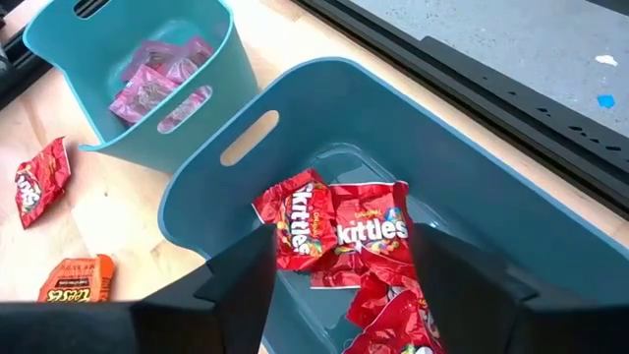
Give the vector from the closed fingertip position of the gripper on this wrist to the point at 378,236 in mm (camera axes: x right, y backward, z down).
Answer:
(29, -89, 17)

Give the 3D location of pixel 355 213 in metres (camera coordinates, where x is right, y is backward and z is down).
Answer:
(0.026, -0.212, 0.023)

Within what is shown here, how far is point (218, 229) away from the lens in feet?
0.691

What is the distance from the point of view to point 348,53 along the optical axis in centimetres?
28.2

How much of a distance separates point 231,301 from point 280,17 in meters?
0.322

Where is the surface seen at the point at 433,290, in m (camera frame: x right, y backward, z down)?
(0.033, -0.089, 0.031)

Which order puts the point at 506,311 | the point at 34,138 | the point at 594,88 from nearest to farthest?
the point at 506,311 → the point at 34,138 → the point at 594,88

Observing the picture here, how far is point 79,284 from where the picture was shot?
0.815 feet

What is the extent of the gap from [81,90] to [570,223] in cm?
37.2

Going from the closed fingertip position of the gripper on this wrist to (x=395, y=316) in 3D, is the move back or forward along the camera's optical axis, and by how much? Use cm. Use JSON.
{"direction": "forward", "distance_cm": 5.8}

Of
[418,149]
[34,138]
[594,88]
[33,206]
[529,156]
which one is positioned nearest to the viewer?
[418,149]

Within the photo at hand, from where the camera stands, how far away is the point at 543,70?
3.695 feet

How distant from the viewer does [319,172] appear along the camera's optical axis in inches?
9.47

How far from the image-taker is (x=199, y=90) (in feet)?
0.761

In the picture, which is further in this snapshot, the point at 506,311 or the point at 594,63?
the point at 594,63

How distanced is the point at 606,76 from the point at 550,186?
49.10 inches

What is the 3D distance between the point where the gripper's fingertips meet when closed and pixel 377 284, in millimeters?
93

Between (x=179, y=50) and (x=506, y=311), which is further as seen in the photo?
(x=179, y=50)

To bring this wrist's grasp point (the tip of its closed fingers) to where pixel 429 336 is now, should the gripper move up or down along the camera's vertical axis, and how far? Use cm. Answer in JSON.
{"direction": "down", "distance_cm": 5.9}

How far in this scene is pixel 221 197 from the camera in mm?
211

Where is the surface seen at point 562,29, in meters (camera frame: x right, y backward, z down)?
(0.914, -1.166, -0.556)

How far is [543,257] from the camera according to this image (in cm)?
15.2

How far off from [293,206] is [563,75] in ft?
4.286

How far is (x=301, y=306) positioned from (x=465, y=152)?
0.141m

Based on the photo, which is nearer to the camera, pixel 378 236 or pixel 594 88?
pixel 378 236

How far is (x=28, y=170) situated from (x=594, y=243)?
0.432m

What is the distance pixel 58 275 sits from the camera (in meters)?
0.258
